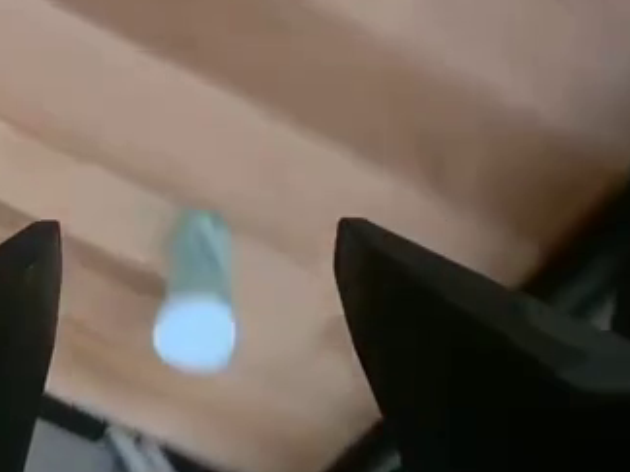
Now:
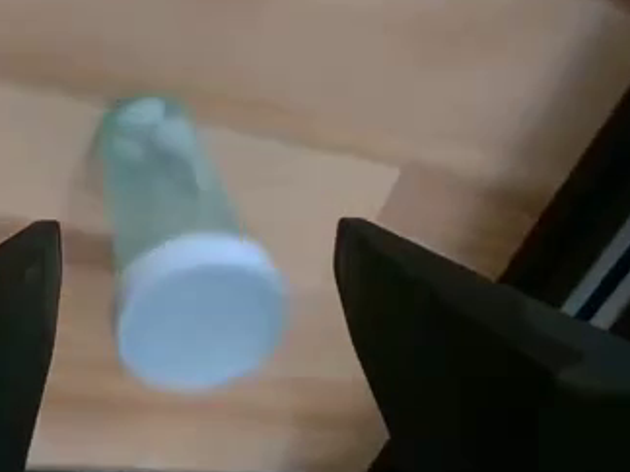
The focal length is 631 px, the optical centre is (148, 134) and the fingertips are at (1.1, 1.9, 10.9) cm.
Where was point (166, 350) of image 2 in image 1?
[182, 354]
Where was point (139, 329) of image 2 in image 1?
[167, 337]
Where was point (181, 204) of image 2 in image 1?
[209, 274]
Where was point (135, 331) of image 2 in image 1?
[164, 337]
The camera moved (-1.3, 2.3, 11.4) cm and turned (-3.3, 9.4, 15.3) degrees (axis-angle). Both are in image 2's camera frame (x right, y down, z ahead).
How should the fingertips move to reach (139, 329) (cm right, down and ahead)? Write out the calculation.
Same point in image 1: (167, 337)
Lens distortion: small, but the parallax is too slight for a reliable depth
Estimated depth ≈ 9.6 cm
Right of the camera = (x - centre x) · depth / focal length = (139 - 148) · 9.6 / 631 = -0.1 cm
Down from the camera = (y - centre y) · depth / focal length = (329 - 134) · 9.6 / 631 = 3.0 cm
Offset = (right, down, depth) - fingertips = (-0.1, 3.0, 9.6) - (1.1, 1.9, 10.9) = (-1.2, 1.1, -1.3) cm
If I closed now, would that point be between the fingertips? yes
